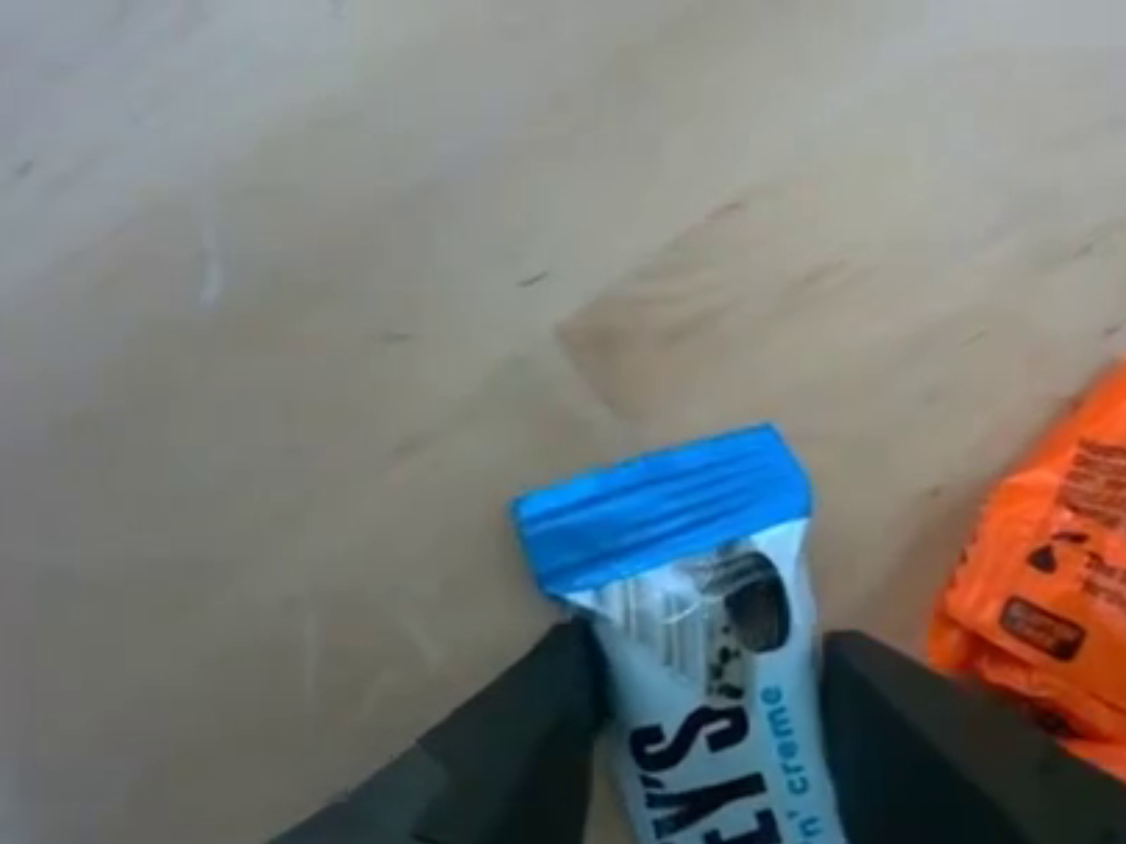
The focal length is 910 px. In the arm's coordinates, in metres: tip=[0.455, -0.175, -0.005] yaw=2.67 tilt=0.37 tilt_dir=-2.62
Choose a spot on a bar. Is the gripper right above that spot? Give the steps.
Bar: pixel (695, 697)
Going straight down, the gripper lands at: (707, 667)
Offset right in the image: about -0.005 m
Offset up in the image: about -0.001 m
Image right, in the arm's axes = (cos(yaw), sin(yaw)) = (cos(2.67), sin(2.67)) = (-0.891, 0.454)
Image up, in the arm's axes = (-sin(yaw), cos(yaw)) = (-0.454, -0.891)
Move = offset right * image right + offset up * image up = -0.005 * (-0.891, 0.454) + (-0.001) * (-0.454, -0.891) = (0.005, -0.001) m
New position = tip + move = (0.455, -0.175) + (0.005, -0.001) = (0.460, -0.176) m
Length of the move = sqrt(0.005^2 + (-0.001)^2) = 0.005 m
Lined up (within 0.02 m)? 0.005 < 0.02, so yes
